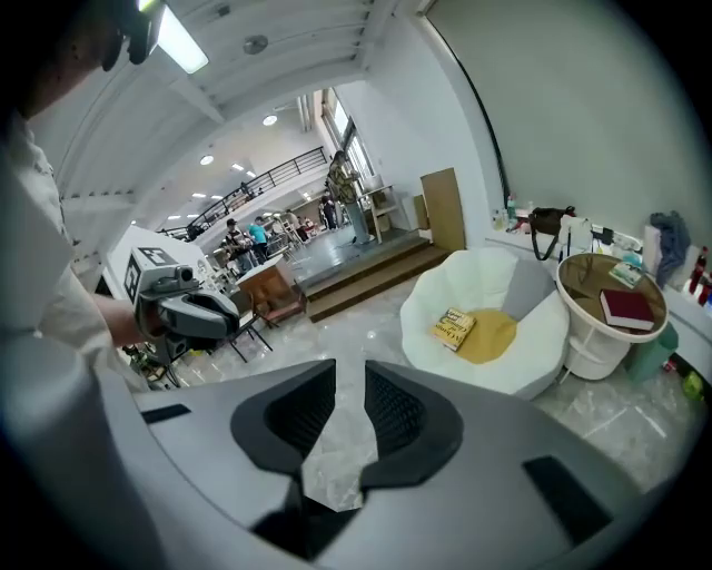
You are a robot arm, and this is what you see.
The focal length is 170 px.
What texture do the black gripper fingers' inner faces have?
They have a fine, grid-like dotted texture.

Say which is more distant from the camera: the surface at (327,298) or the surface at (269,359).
surface at (327,298)

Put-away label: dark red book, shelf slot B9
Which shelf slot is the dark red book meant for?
Shelf slot B9

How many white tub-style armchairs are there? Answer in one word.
One

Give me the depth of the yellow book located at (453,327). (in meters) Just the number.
0.78

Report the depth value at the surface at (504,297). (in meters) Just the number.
0.77

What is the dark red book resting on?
The round side table

